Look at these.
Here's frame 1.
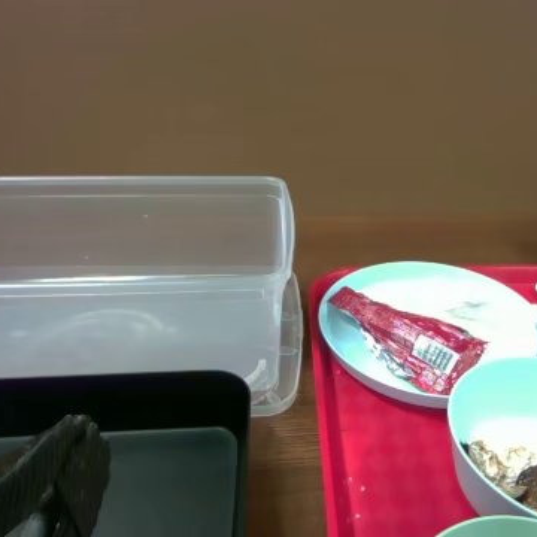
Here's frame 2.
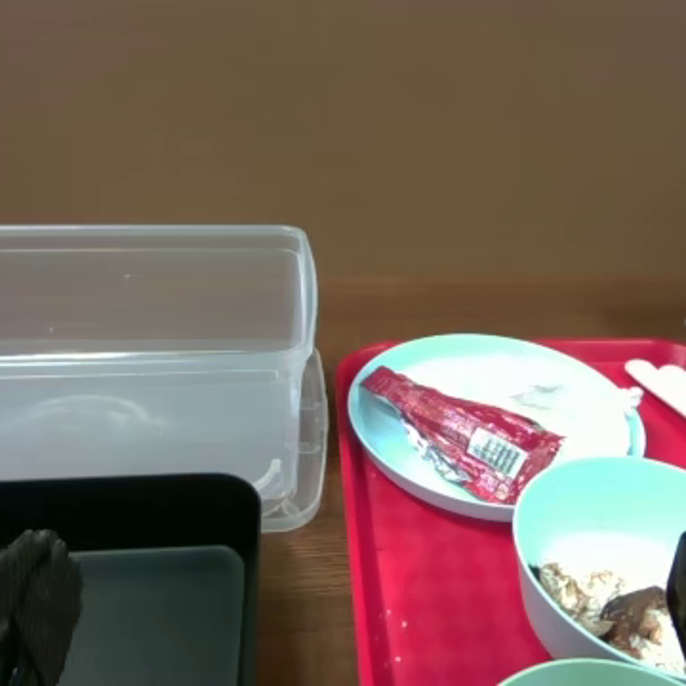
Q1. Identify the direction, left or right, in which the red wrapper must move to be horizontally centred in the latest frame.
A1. Left

